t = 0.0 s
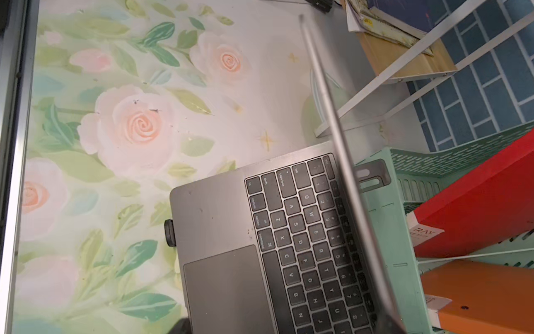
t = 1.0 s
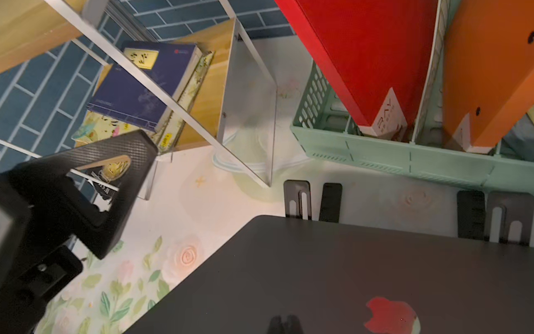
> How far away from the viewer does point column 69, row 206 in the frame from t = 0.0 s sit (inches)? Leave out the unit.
12.0
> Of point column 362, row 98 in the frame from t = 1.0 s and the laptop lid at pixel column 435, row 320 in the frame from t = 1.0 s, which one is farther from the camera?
point column 362, row 98 in the frame from t = 1.0 s
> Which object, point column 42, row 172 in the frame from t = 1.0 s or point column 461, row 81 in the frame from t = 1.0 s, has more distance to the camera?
point column 461, row 81 in the frame from t = 1.0 s
